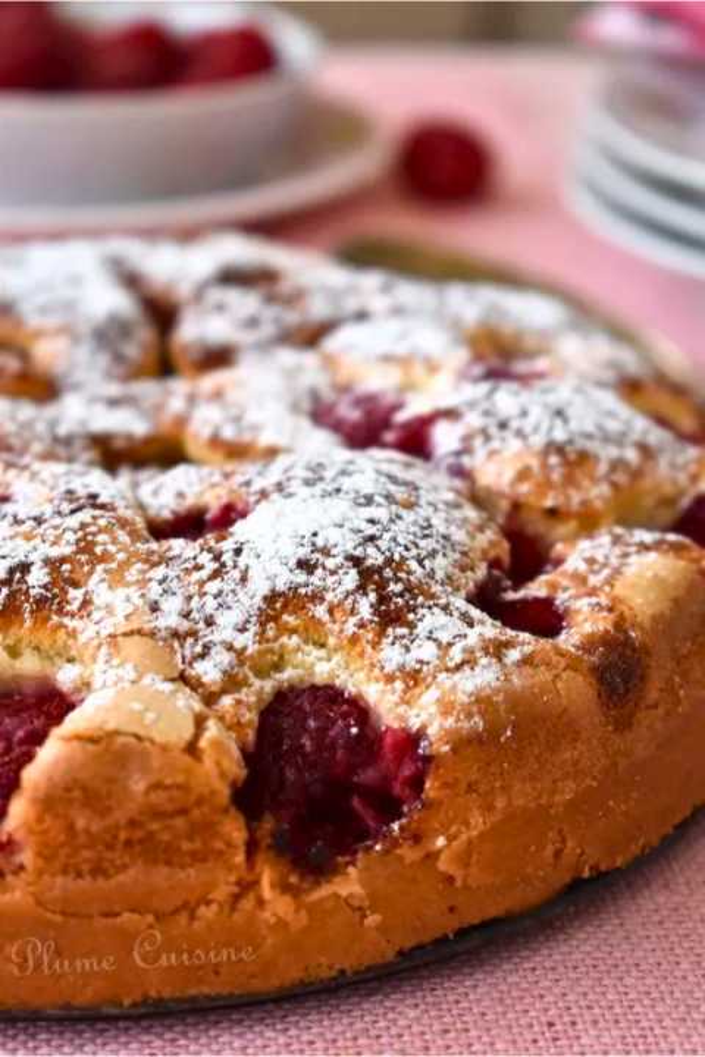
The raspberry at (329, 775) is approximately 2.0cm in width.
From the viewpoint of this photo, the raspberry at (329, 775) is 22.4cm away.
